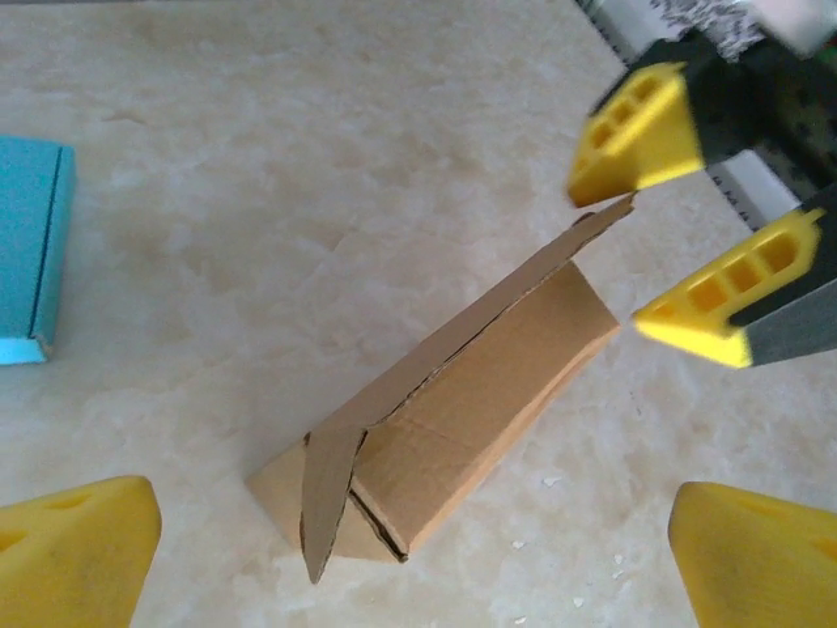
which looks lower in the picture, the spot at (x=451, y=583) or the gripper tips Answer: the spot at (x=451, y=583)
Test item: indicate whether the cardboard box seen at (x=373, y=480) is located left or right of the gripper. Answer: left
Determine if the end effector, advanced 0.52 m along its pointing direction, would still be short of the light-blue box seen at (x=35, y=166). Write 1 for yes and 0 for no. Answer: 0
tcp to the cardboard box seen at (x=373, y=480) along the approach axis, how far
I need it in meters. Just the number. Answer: 0.057
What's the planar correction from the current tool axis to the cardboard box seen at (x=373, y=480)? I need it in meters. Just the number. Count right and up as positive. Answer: [-0.013, -0.048]
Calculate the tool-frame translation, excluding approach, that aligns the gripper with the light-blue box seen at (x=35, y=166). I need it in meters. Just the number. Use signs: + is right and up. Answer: [-0.222, 0.021]
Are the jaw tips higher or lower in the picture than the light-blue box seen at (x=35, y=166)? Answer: lower
